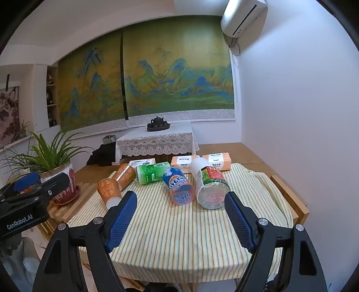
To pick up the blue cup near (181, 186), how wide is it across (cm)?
5.6 cm
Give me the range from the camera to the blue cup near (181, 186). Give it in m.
0.341 m
